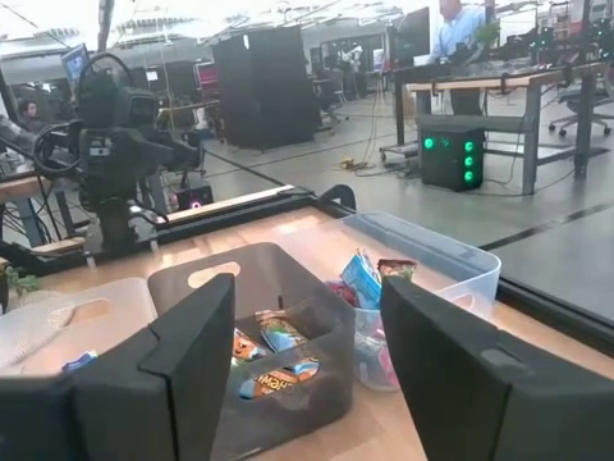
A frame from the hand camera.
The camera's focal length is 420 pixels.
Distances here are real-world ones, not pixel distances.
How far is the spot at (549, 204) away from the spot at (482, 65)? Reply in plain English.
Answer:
Approximately 1.17 meters.
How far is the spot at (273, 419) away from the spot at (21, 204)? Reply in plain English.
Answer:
Approximately 2.00 meters.
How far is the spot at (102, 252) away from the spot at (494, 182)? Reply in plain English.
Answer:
Approximately 3.41 meters.
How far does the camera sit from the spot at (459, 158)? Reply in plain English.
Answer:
Roughly 3.27 meters.
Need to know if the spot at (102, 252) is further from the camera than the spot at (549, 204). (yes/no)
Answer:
No
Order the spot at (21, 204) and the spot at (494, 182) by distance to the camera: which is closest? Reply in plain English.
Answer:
I'd say the spot at (21, 204).
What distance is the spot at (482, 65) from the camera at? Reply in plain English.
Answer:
Approximately 3.27 meters.
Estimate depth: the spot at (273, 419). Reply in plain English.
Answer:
Close to 0.29 meters.
